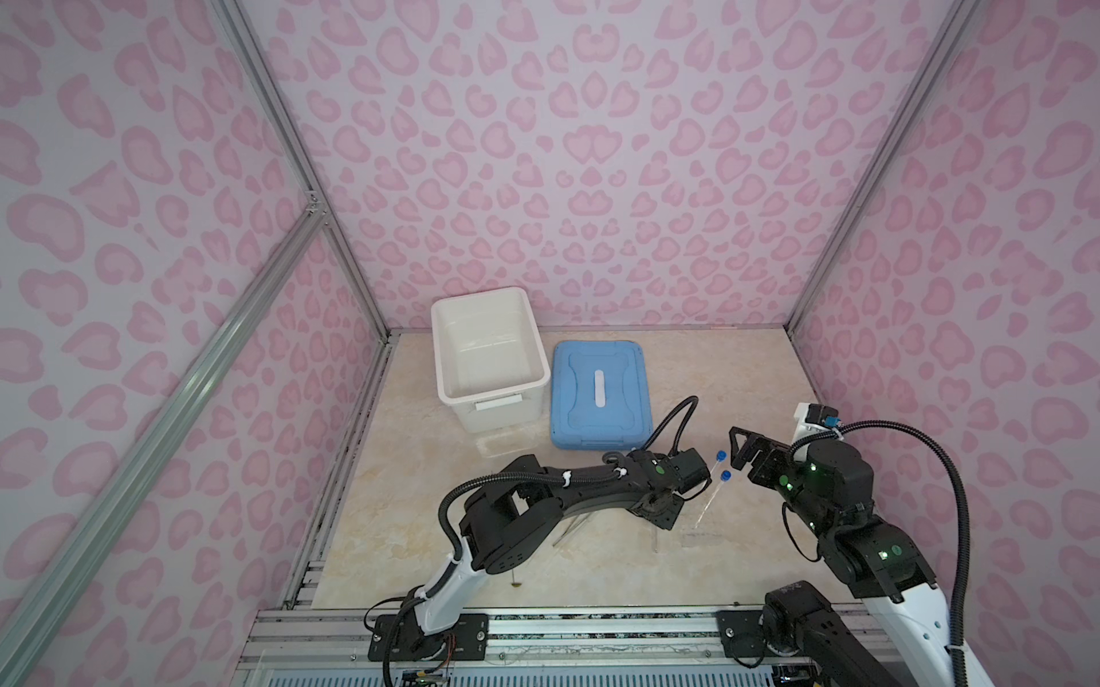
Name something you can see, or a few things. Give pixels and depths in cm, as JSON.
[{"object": "aluminium base rail", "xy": [675, 639], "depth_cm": 76.0}, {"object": "white plastic storage bin", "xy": [490, 363], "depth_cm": 115.8}, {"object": "blue plastic bin lid", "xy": [598, 389], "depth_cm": 107.9}]
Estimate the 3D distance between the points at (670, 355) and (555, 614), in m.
0.69
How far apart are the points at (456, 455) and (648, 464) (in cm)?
50.1
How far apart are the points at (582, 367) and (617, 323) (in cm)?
21.1
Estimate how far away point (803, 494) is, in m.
0.57
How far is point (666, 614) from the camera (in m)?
0.78
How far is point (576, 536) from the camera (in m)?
0.86
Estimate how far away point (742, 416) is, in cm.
104.5
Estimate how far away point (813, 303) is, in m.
1.17
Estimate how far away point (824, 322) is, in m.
1.14
